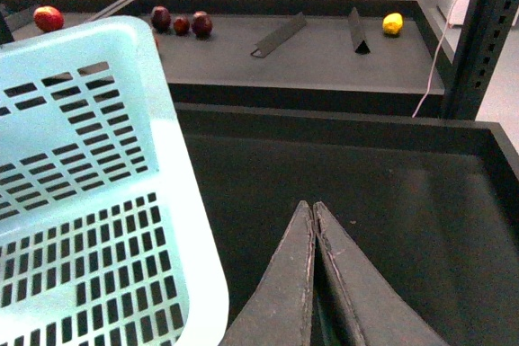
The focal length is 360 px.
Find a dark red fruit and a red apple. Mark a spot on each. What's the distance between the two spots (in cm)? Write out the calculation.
Dark red fruit: at (160, 13), depth ≈ 134.6 cm
Red apple: at (49, 18), depth ≈ 136.6 cm
Gap in the image plane ≈ 43.9 cm
Depth gap = 136.6 - 134.6 = 2.0 cm
Total distance = √(gap in the image plane² + depth gap²) = √(43.9² + 2.0²) = 43.9 cm
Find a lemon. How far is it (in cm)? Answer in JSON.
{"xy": [394, 20], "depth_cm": 124.2}
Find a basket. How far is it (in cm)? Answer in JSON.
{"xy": [106, 260], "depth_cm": 36.5}
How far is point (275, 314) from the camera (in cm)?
6.1
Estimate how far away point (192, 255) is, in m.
0.167
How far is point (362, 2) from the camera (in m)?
1.389
